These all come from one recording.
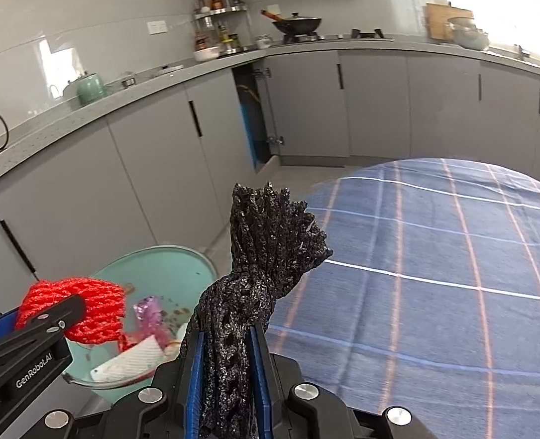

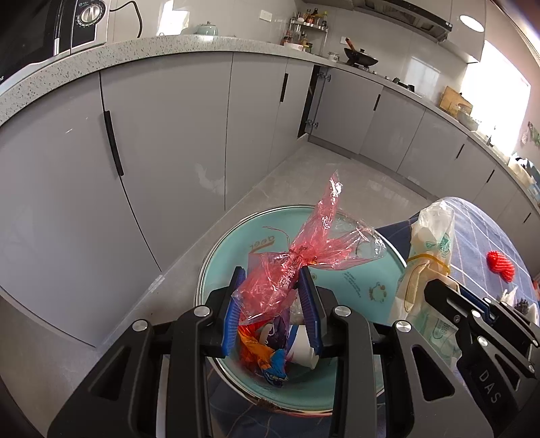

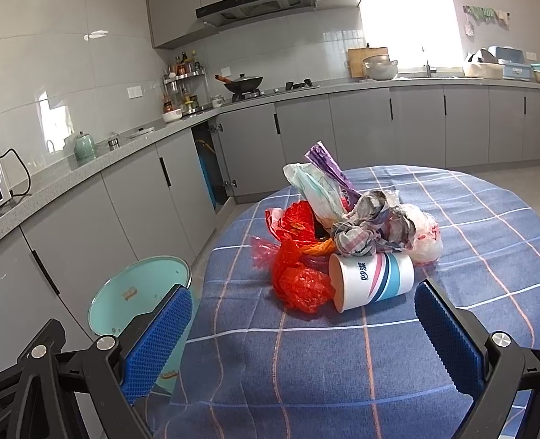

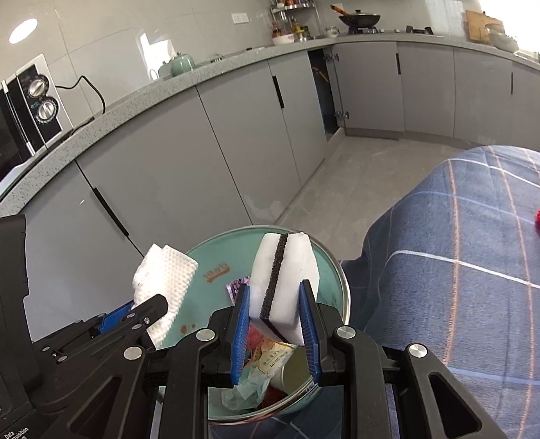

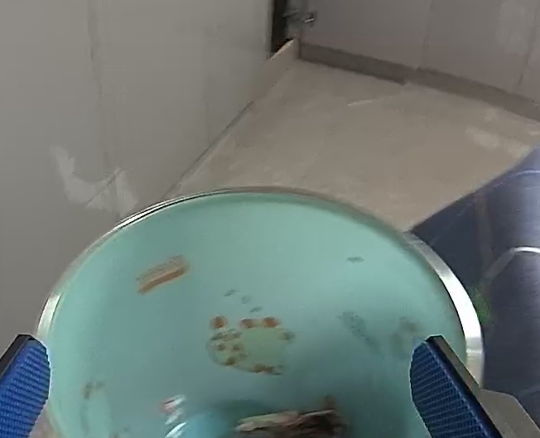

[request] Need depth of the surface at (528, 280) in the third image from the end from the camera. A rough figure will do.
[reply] about 218 mm
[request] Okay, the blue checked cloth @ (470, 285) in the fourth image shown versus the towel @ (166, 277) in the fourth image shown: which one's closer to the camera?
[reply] the blue checked cloth
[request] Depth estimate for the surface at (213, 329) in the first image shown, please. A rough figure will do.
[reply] about 107 mm
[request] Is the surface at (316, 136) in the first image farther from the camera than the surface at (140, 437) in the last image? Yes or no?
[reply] yes
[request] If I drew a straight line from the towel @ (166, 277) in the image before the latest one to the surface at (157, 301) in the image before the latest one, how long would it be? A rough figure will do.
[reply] about 32 mm
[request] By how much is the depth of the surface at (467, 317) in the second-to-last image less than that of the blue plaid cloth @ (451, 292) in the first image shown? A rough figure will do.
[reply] 132 mm
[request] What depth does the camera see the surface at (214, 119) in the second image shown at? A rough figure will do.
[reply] about 553 mm
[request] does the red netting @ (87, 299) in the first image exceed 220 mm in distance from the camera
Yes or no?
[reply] no
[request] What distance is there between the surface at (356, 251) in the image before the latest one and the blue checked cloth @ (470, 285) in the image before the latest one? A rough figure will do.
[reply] about 830 mm
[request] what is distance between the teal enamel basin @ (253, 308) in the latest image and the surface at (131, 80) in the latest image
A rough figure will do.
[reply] about 596 mm
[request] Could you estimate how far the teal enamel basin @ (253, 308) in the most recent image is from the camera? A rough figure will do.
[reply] about 379 mm
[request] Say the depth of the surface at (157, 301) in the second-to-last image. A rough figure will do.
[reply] about 163 mm
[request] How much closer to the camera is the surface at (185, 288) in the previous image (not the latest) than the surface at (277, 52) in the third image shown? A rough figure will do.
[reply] 1862 mm
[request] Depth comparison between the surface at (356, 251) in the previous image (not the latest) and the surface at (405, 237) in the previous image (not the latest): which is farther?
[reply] the surface at (356, 251) in the previous image (not the latest)
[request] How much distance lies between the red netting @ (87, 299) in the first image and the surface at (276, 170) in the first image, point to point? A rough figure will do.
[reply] about 1825 mm
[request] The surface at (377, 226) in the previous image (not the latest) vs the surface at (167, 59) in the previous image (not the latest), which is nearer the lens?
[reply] the surface at (377, 226) in the previous image (not the latest)
